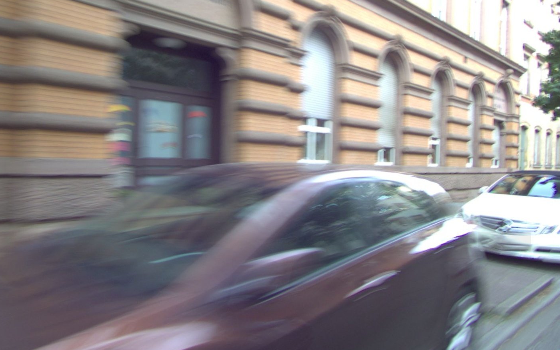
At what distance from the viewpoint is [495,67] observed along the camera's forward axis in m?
17.6

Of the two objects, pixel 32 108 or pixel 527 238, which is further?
pixel 527 238

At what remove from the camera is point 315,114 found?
9.88 m

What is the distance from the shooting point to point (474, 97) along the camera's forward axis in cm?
1695

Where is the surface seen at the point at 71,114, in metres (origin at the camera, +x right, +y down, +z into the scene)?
(-2.90, -0.80, 5.23)

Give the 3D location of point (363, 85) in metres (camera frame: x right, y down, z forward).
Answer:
(2.17, -2.27, 10.68)

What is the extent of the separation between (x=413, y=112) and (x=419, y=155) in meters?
1.37

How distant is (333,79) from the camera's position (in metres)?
10.3

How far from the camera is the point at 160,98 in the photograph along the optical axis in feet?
23.3

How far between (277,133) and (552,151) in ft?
77.4

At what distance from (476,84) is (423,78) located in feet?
16.2

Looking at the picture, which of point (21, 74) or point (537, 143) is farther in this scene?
point (537, 143)

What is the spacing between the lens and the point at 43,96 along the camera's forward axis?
194 inches

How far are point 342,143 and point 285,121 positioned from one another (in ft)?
6.90

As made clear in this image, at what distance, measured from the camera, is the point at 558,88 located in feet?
36.2

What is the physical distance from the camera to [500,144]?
1978cm

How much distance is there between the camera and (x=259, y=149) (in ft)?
25.6

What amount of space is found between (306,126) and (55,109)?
5.90m

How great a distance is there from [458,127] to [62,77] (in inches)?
540

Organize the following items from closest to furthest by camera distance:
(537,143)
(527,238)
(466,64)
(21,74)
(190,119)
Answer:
(21,74) < (527,238) < (190,119) < (466,64) < (537,143)

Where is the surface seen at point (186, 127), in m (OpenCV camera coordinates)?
(-1.82, -0.88, 7.54)

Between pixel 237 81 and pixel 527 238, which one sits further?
pixel 237 81

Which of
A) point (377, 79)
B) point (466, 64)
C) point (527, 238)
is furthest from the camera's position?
point (466, 64)
